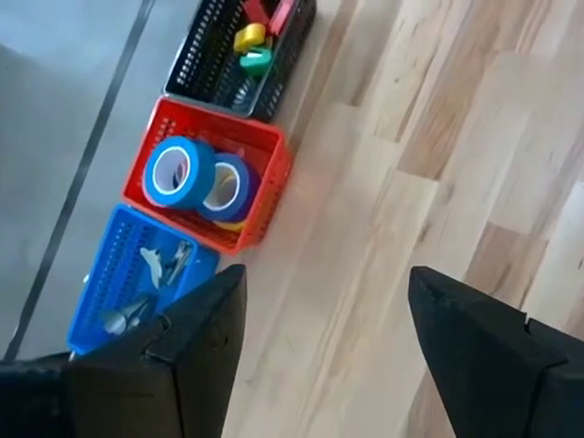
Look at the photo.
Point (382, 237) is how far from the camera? 336 mm
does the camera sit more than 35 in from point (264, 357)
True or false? False
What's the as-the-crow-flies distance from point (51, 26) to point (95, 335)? 2332 mm
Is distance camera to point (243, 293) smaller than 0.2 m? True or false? True
